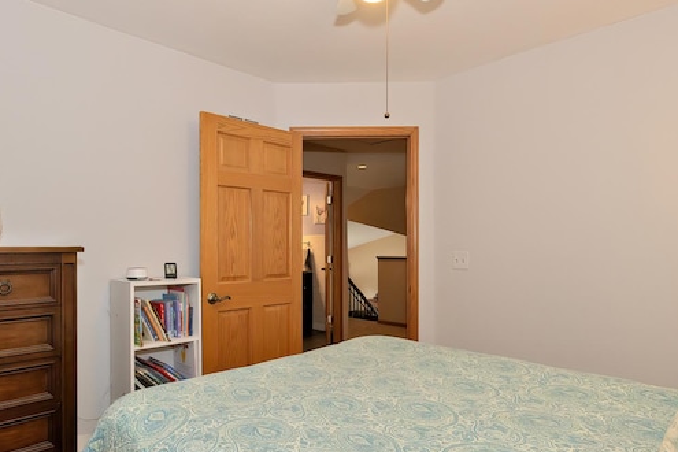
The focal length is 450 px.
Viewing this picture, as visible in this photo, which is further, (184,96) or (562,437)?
(184,96)

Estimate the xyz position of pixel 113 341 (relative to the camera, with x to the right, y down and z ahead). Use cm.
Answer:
(-129, 66, 244)

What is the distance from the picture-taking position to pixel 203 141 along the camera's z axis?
2.73 meters

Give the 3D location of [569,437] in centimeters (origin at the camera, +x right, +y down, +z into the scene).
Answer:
(56, 52, 113)

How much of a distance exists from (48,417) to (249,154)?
1884 millimetres

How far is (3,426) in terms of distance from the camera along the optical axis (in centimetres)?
165

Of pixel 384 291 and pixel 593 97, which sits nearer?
pixel 593 97

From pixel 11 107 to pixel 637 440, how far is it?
2.81m

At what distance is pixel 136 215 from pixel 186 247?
0.40 metres

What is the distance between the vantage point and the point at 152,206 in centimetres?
272

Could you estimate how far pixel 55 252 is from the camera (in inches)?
71.0

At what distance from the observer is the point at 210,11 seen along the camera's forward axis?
95.3 inches

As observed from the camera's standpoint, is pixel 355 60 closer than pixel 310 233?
Yes

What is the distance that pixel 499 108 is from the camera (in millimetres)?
3219

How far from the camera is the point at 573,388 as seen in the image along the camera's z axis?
1.53 metres

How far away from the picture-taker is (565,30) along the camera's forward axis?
111 inches

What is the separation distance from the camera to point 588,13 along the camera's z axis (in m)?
2.61

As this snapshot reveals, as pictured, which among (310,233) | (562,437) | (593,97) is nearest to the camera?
(562,437)

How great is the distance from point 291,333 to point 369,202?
4532 millimetres

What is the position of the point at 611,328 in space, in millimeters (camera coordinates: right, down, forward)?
(1552, 590, 2684)

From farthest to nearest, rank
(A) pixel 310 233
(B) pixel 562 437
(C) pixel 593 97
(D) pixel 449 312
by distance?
(A) pixel 310 233 > (D) pixel 449 312 > (C) pixel 593 97 > (B) pixel 562 437

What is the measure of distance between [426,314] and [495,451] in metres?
2.49

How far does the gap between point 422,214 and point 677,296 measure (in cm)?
161
